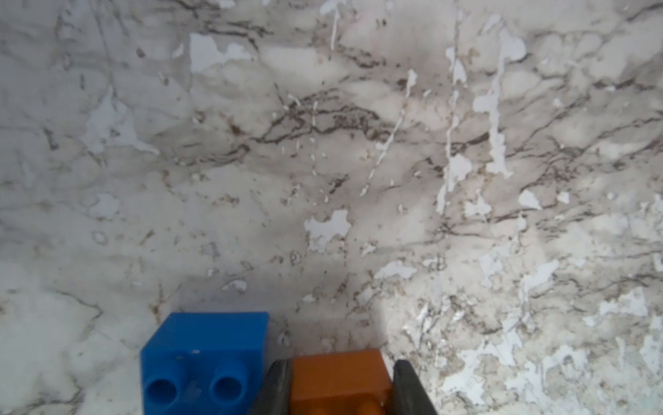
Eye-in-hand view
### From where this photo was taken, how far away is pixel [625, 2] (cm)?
approximately 10 cm

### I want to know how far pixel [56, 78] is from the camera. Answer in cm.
approximately 8 cm

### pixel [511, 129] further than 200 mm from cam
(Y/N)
N

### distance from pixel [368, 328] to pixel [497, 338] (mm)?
approximately 53 mm

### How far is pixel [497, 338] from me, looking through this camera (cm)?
approximately 12 cm

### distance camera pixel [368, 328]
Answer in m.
approximately 0.11 m

